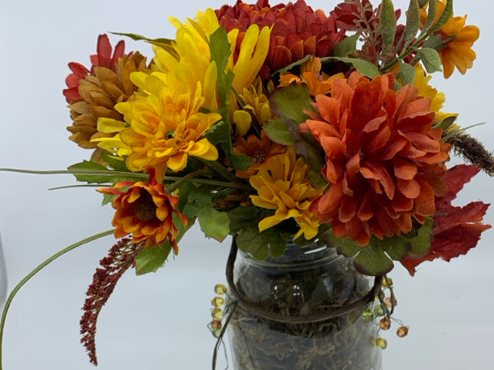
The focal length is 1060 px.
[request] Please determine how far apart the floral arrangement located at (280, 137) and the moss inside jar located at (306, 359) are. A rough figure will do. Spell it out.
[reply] Twenty-one centimetres
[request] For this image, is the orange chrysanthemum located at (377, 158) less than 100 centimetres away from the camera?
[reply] Yes
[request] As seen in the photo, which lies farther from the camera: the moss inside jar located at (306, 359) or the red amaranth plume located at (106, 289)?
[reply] The moss inside jar
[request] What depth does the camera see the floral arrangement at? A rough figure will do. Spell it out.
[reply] Sixty centimetres
